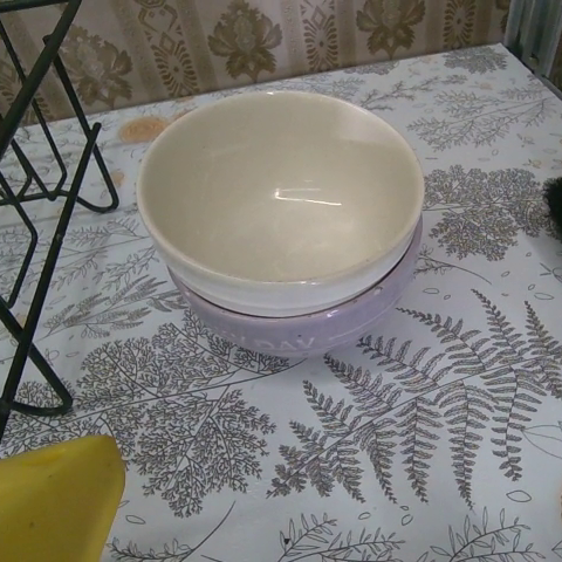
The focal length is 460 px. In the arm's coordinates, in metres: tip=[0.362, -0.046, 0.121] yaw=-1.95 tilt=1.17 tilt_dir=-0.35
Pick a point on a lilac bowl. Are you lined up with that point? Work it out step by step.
Lilac bowl: at (306, 322)
Where the gripper would land if lowered vertically: (370, 560)
Gap right in the picture: about -0.018 m
Gap up in the picture: about 0.066 m
Picture right, in the arm's axes = (cos(yaw), sin(yaw)) = (cos(-1.95), sin(-1.95)) = (-0.370, -0.929)
Picture up, in the arm's axes = (-sin(yaw), cos(yaw)) = (0.929, -0.370)
Move = gap right * picture right + gap up * picture up = -0.018 * (-0.370, -0.929) + 0.066 * (0.929, -0.370) = (0.068, -0.008) m
New position = tip + move = (0.362, -0.046) + (0.068, -0.008) = (0.430, -0.054) m
Length of the move = sqrt(0.068^2 + (-0.008)^2) = 0.068 m
Lined up (within 0.02 m)? 0.068 >= 0.02, so no
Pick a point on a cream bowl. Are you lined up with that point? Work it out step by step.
Cream bowl: at (279, 189)
Where the gripper would land if lowered vertically: (370, 560)
Gap right in the picture: about -0.035 m
Gap up in the picture: about 0.154 m
Picture right, in the arm's axes = (cos(yaw), sin(yaw)) = (cos(-1.95), sin(-1.95)) = (-0.370, -0.929)
Picture up, in the arm's axes = (-sin(yaw), cos(yaw)) = (0.929, -0.370)
Move = gap right * picture right + gap up * picture up = -0.035 * (-0.370, -0.929) + 0.154 * (0.929, -0.370) = (0.156, -0.024) m
New position = tip + move = (0.362, -0.046) + (0.156, -0.024) = (0.518, -0.070) m
Length of the move = sqrt(0.156^2 + (-0.024)^2) = 0.158 m
Lined up (within 0.02 m)? 0.158 >= 0.02, so no
